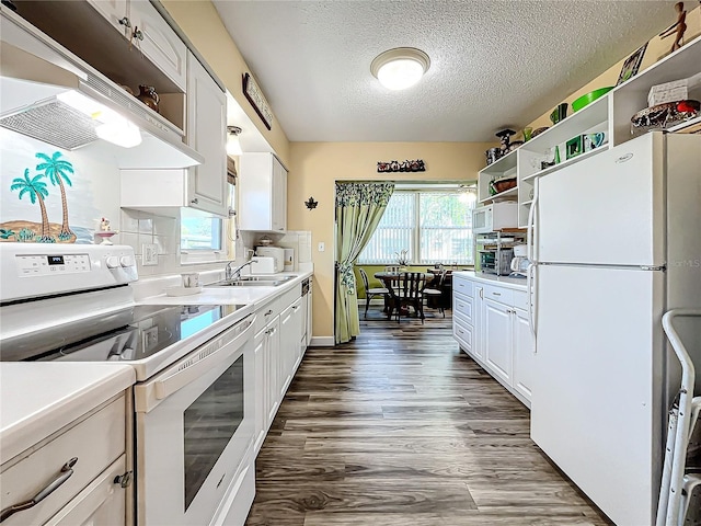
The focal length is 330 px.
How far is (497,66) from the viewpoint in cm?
241

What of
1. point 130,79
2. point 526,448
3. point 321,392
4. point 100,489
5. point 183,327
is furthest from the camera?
point 321,392

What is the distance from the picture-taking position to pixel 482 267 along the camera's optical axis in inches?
158

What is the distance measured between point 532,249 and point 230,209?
6.97 feet

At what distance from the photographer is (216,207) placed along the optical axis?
6.25 feet

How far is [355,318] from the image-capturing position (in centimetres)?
438

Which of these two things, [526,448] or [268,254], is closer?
[526,448]

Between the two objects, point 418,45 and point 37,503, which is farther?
point 418,45

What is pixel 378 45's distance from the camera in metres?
2.16

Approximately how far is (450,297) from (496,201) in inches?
136

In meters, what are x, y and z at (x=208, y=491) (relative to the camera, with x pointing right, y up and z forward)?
(-0.44, -0.71, 1.03)

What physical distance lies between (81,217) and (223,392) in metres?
0.90

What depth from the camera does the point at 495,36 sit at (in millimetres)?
2086

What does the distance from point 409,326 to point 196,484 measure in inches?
180

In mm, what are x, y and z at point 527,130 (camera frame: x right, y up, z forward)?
(1646, 1228, 3080)

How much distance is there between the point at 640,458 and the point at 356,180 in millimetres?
3507

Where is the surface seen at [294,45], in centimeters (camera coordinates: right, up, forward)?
(-37, 142, 216)

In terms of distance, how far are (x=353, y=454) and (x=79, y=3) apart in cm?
222

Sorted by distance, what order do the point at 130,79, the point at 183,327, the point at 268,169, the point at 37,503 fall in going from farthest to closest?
the point at 268,169 > the point at 130,79 > the point at 183,327 > the point at 37,503

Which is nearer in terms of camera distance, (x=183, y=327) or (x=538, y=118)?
(x=183, y=327)

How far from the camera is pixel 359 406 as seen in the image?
8.11 ft

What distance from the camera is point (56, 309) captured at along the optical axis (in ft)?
3.50

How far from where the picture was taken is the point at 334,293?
420 cm
